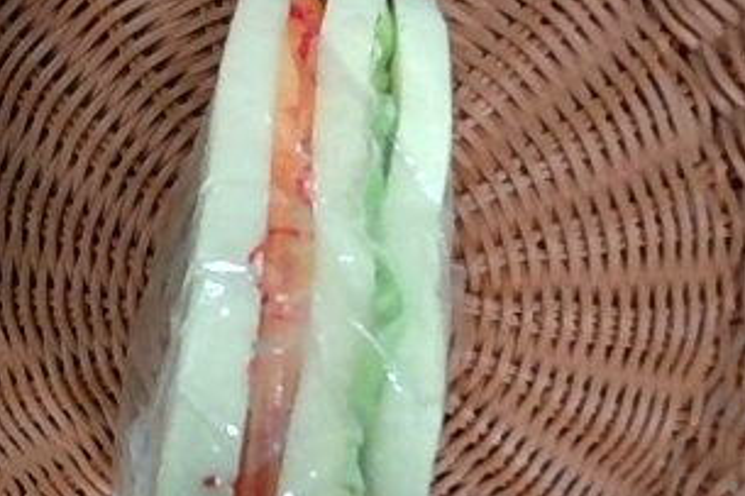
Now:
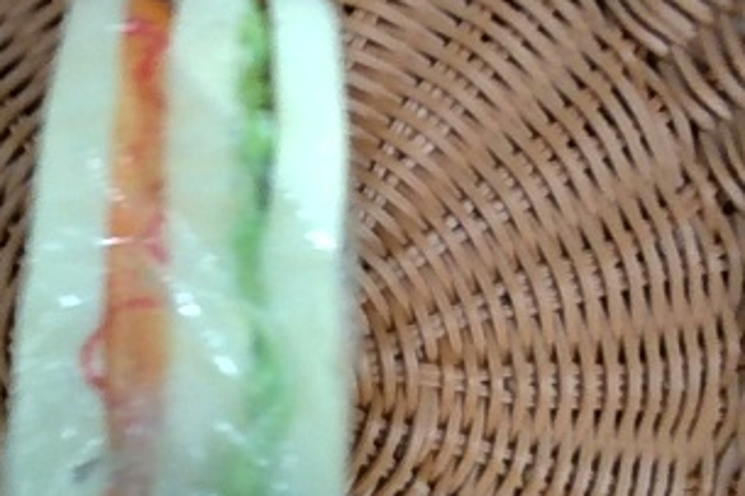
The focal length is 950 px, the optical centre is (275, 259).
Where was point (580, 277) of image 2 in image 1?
[605, 231]
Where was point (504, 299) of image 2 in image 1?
[540, 244]
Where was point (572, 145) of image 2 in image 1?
[610, 118]
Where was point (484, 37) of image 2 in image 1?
[544, 20]
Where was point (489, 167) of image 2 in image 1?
[538, 131]
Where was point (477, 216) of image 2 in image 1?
[524, 172]
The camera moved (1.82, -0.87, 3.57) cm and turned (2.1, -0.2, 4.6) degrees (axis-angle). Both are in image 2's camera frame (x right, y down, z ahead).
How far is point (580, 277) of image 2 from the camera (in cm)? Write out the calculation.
In image 1: (605, 231)
Lens distortion: small
Corrected for the turn = (605, 231) rotated by (-2.1, 0.2, -4.6) degrees = (606, 239)
Disparity in y = 239 - 277 = -38 px
Pixels from centre = 239 - 259 = -20 px
Depth = (focal length · move down - pixels from centre · move ahead) / disparity = (950 · (-0.87) - (-20) · 3.57) / (-38) = (-826.5 - (-71.4)) / (-38) = -755.1 / (-38) = 19.9 cm
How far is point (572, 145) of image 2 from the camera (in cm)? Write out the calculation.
In image 1: (610, 118)
Lens distortion: small
Corrected for the turn = (610, 118) rotated by (-2.1, 0.2, -4.6) degrees = (601, 127)
Disparity in x = 601 - 572 = 29 px
Pixels from centre = 601 - 275 = 326 px
Depth = (focal length · move right - pixels from centre · move ahead) / disparity = (950 · 1.82 - 326 · 3.57) / 29 = (1729 - 1163.82) / 29 = 565.18 / 29 = 19.5 cm
